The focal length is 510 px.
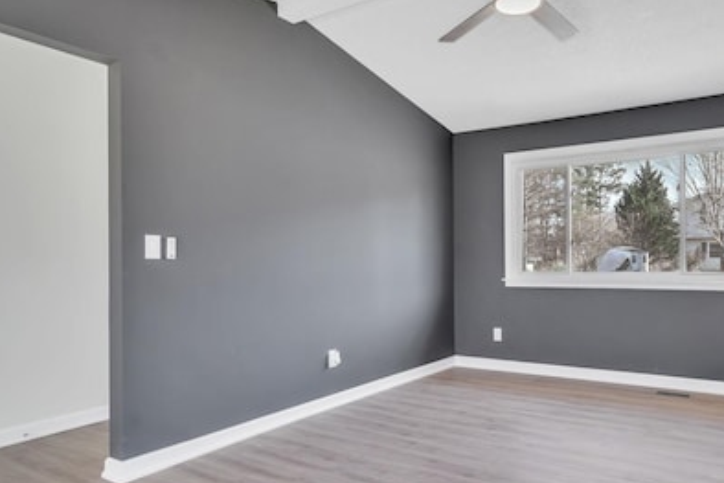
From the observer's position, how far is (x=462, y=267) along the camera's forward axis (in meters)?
5.17

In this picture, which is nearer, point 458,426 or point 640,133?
point 458,426

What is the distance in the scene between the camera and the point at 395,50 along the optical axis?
12.8 feet

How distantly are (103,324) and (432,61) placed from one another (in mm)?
3105

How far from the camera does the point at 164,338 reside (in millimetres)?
2970

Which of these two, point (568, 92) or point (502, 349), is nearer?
point (568, 92)

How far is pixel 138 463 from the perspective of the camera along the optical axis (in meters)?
2.80

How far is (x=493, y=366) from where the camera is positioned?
16.0ft

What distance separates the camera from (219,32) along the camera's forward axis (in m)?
3.33

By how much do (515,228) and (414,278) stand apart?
1.14m

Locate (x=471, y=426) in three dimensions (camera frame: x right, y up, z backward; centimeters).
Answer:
(73, -122, -321)

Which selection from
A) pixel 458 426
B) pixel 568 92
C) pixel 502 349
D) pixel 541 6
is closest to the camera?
pixel 541 6

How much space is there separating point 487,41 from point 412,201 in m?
1.66

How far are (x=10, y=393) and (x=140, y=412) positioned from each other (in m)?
1.22

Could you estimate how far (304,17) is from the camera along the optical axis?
3.58 metres

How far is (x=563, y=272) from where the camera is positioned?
456cm

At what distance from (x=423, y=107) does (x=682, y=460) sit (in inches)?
141

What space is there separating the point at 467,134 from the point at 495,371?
2426 mm

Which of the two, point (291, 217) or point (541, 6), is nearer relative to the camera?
point (541, 6)

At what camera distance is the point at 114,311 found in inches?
111

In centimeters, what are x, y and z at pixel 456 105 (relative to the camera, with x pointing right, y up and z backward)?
(89, 124, -463)

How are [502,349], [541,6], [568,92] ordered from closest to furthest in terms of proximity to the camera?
[541,6], [568,92], [502,349]

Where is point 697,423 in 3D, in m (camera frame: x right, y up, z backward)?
(2.19, -1.19, -2.94)
